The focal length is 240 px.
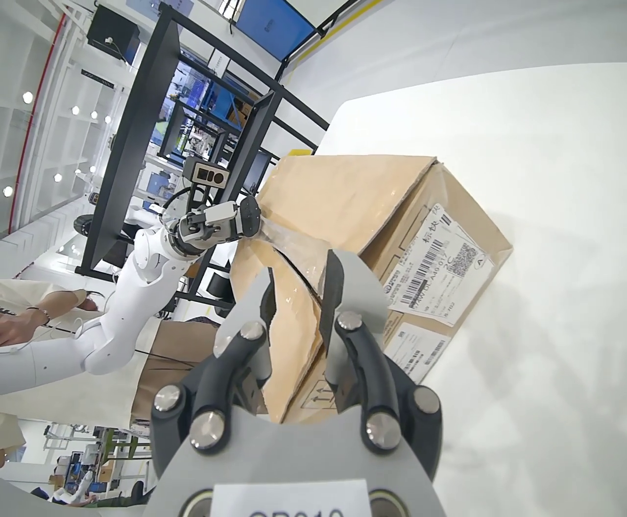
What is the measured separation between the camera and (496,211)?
25.2 cm

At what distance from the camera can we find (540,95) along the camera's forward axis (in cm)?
24.3

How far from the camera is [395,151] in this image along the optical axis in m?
0.42

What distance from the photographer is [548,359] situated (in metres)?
0.18

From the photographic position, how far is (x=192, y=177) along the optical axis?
37.2 centimetres

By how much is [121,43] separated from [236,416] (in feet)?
13.88

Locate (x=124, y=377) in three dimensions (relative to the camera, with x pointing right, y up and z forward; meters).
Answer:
(-0.557, -0.370, 0.732)

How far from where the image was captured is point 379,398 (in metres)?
0.06

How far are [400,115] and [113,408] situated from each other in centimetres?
109.5

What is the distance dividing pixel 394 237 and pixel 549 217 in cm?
18.3

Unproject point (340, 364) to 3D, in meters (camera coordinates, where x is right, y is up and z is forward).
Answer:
(0.013, -0.037, 0.083)

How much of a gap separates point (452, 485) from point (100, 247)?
100.1cm

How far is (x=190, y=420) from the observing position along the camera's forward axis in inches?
2.60

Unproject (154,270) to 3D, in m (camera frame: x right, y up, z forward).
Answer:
(-0.275, -0.022, 0.437)

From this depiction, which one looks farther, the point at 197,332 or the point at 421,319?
the point at 197,332

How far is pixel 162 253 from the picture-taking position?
41.3 centimetres

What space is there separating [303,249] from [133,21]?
13.841 feet

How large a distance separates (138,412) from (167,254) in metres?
0.65

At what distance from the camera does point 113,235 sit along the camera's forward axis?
2.839ft

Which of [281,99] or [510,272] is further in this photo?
[281,99]

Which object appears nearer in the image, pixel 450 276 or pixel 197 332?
pixel 450 276
